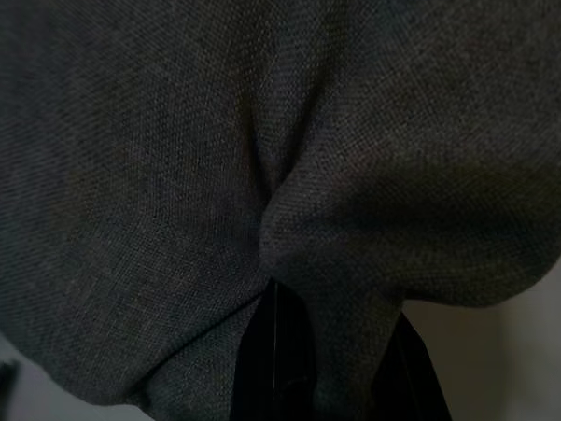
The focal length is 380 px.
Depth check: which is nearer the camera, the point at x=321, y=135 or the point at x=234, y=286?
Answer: the point at x=321, y=135
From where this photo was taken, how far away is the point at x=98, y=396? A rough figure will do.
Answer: approx. 9 centimeters
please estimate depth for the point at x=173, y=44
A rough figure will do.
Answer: approx. 7 centimeters
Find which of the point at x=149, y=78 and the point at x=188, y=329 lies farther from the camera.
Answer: the point at x=188, y=329
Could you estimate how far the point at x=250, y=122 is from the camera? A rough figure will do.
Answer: approx. 8 centimeters
